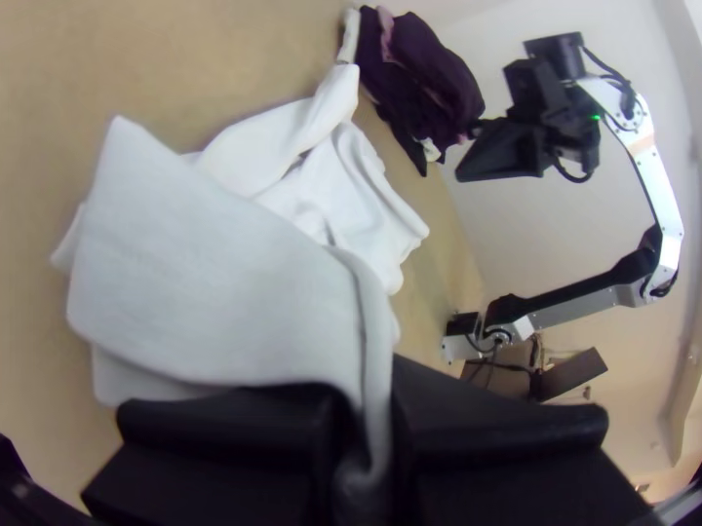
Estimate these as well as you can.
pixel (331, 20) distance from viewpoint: 1.5 feet
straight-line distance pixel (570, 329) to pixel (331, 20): 7.5 feet
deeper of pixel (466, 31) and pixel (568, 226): pixel (568, 226)
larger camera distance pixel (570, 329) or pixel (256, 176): pixel (570, 329)
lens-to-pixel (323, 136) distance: 1.1 feet
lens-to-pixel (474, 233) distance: 6.1 feet
